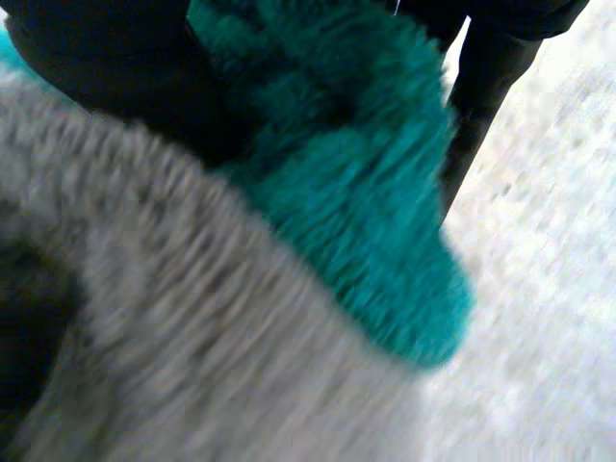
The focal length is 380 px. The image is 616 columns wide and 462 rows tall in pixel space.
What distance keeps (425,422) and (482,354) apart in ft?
0.346

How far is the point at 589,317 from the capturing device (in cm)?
45.3

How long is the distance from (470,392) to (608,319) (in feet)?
0.619

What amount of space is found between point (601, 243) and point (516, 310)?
5.32 inches

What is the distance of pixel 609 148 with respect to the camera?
0.481m

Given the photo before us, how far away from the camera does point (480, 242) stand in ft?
1.558

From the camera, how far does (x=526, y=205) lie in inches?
18.81

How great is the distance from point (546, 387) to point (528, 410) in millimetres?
34

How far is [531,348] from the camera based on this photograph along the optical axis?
45.2 centimetres

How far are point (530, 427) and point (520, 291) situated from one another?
0.158 metres

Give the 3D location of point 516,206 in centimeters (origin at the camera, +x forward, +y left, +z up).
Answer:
(47.8, -26.9, 2.7)

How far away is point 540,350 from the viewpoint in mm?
451

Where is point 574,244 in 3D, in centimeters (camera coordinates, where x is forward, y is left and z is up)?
(46.6, -33.4, -2.1)

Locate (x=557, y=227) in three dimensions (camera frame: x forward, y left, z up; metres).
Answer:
(0.471, -0.317, 0.000)

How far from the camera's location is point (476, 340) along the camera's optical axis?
1.505 ft

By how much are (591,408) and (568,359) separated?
0.058 metres

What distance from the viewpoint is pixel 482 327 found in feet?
1.509

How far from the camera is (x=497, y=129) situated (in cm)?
49.5
